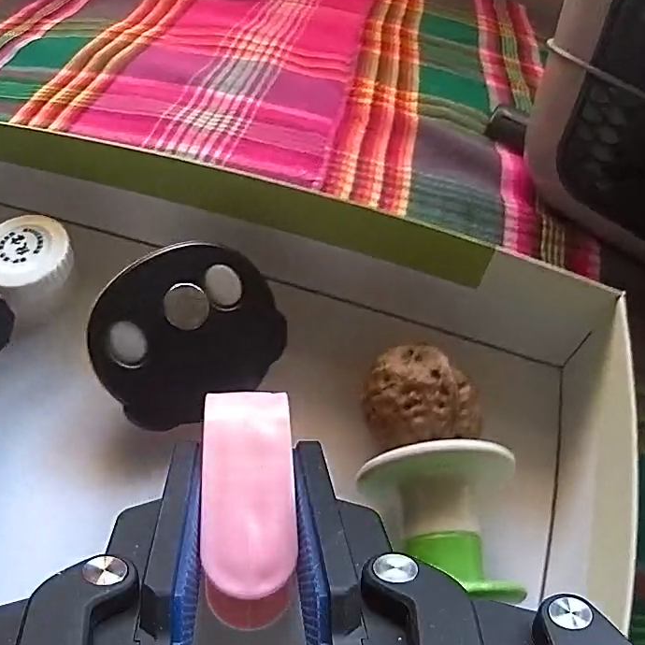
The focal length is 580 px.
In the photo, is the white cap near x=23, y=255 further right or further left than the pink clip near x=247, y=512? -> left
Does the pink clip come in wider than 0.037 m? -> no
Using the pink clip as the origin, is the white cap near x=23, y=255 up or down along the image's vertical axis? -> up
